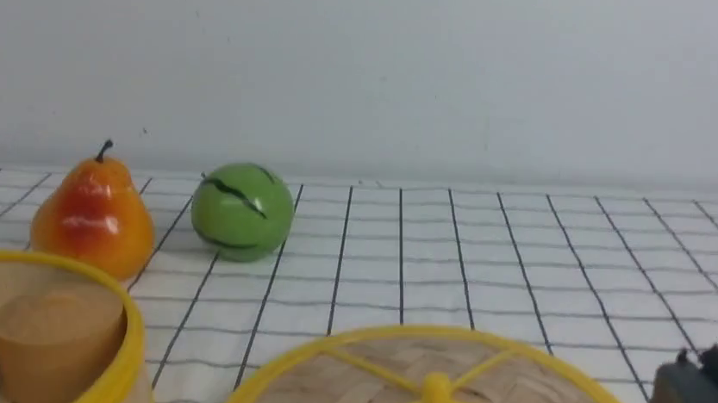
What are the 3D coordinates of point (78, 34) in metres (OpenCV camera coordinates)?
(-0.264, -0.157, 0.750)

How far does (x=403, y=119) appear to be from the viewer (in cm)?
76.3

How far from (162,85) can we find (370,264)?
297 millimetres

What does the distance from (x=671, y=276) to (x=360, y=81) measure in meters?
0.33

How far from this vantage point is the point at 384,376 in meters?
0.42

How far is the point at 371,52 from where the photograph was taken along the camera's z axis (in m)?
0.74

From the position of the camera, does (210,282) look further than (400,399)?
Yes

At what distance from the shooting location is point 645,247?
25.36 inches

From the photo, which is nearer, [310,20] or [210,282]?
[210,282]

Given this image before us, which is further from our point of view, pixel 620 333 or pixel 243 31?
pixel 243 31

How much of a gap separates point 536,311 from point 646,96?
0.29 meters

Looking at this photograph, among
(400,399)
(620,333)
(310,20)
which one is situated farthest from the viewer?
(310,20)

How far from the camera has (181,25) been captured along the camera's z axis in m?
0.74

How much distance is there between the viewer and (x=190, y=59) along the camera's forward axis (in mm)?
752

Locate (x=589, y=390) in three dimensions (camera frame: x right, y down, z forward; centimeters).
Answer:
(12.8, 10.5, 42.8)

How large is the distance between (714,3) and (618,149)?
0.15 meters

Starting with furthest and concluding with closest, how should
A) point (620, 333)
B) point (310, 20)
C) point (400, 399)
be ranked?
point (310, 20), point (620, 333), point (400, 399)

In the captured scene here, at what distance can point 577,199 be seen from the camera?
743 mm

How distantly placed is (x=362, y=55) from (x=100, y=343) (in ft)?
1.39

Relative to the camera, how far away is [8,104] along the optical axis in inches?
31.00

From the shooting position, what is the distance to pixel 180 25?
739 millimetres

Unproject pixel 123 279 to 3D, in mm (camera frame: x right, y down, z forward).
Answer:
(-170, 57, 571)

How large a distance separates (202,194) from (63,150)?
11.05 inches
